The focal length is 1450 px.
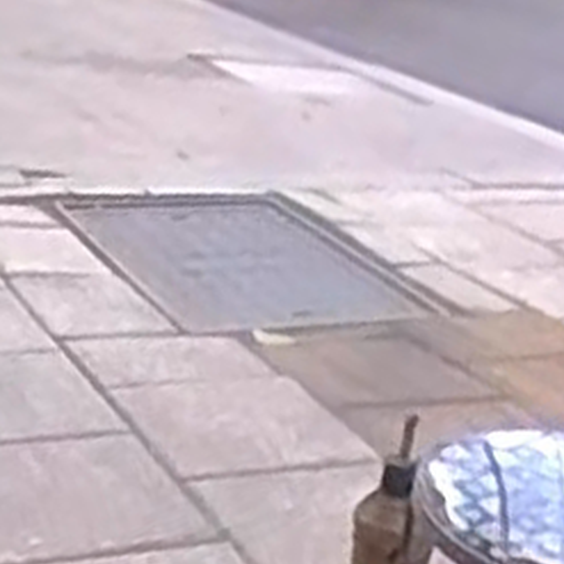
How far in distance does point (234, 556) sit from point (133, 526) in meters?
0.103

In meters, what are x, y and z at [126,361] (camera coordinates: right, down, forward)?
(-0.190, 0.098, 1.766)

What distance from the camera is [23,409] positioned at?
156.7 centimetres

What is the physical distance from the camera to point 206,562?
1324 millimetres

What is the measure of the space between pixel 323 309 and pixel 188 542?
2.384ft

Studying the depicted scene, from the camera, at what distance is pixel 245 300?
2.039m

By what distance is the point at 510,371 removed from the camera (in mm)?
1861

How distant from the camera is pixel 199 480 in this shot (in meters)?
1.480

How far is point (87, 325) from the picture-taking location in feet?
6.121

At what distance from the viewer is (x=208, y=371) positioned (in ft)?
5.827

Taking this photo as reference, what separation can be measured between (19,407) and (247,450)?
0.253 m

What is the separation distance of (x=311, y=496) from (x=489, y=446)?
0.527 m

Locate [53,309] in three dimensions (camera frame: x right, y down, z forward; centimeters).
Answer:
(-30.1, 3.6, 189.9)

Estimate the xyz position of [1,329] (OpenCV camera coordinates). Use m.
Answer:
(-0.349, 0.060, 1.787)

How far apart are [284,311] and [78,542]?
74.7 cm

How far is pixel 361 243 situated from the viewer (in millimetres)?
2379

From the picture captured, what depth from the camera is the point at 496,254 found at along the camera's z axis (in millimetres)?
2391

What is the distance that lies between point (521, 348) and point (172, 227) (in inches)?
25.30

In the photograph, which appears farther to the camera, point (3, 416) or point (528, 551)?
point (3, 416)
